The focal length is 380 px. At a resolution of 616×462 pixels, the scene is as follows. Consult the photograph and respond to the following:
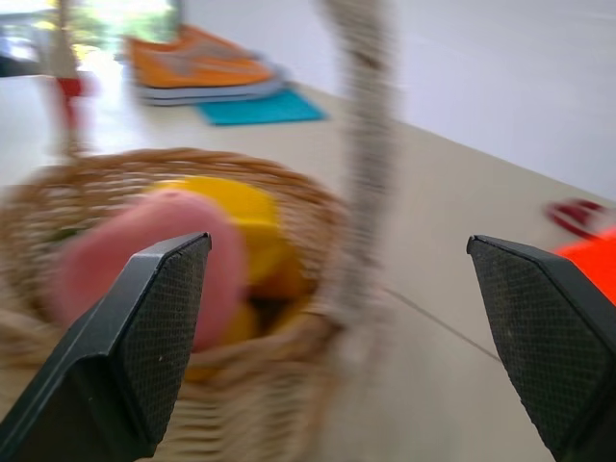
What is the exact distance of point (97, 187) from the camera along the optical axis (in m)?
0.242

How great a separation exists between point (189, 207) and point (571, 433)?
15.3 centimetres

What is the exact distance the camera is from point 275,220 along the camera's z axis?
227 millimetres

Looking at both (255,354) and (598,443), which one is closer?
(598,443)

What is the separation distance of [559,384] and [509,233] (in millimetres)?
401

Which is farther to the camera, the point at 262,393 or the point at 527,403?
the point at 262,393

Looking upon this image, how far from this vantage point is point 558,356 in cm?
6.7

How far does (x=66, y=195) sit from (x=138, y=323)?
20.7 centimetres

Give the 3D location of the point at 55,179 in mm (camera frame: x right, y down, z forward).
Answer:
(-148, -31, 224)

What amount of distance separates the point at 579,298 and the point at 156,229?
15.1 centimetres

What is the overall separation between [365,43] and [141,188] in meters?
0.199

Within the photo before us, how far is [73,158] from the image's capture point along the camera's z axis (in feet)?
0.736

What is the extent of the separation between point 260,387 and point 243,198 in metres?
0.121

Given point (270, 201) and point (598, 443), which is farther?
point (270, 201)

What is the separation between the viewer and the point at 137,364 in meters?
0.062

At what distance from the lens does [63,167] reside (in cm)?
22.4

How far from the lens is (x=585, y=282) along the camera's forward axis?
0.069 m

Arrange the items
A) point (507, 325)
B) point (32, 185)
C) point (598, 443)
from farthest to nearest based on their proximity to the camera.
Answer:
point (32, 185), point (507, 325), point (598, 443)

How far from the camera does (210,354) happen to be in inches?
4.98

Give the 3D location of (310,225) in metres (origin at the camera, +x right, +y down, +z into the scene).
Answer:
(0.005, -0.003, 0.257)

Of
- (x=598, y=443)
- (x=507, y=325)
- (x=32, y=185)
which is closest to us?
(x=598, y=443)

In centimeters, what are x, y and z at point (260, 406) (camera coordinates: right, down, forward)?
(-1.6, 6.4, 13.7)

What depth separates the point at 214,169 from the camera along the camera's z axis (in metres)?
0.272
